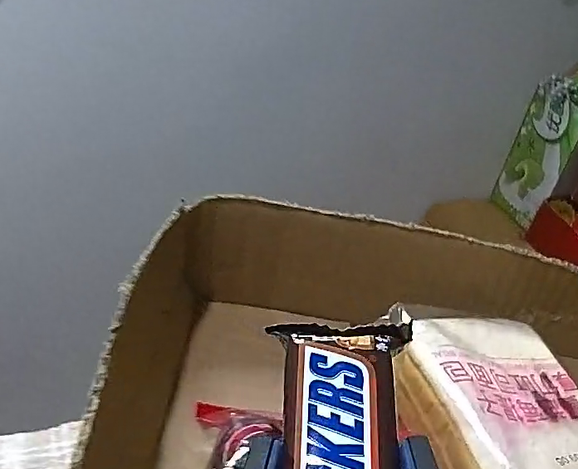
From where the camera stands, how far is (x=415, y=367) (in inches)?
7.44

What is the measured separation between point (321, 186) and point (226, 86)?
0.214 m

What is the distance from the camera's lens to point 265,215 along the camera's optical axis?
23.0 cm

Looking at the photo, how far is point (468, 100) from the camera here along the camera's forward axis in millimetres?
710

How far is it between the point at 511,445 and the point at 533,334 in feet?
0.278

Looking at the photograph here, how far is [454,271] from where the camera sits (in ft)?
0.777

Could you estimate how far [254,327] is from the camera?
24.5 cm

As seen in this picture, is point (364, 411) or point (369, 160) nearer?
point (364, 411)

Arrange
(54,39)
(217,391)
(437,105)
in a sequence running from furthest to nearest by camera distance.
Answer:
(437,105) → (54,39) → (217,391)

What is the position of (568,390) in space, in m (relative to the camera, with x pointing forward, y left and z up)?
(0.186, -0.118, -0.063)

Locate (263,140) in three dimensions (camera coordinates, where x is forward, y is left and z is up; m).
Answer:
(0.628, 0.032, 0.117)

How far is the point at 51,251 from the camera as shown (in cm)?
59.7

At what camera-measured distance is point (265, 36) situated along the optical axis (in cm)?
54.3

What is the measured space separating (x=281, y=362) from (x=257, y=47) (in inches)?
16.41

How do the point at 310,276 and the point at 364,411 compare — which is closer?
the point at 364,411

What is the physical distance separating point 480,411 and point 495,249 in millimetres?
93

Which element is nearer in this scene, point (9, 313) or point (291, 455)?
point (291, 455)

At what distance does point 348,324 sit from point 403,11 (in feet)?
1.551

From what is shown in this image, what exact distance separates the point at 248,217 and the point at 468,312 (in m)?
0.120

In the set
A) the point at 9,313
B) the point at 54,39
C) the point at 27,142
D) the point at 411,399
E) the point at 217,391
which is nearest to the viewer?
the point at 411,399

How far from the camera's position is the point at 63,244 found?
1.963 feet

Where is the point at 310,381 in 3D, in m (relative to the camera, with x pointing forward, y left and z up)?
(0.113, -0.005, -0.033)

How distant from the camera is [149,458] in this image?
0.179 m
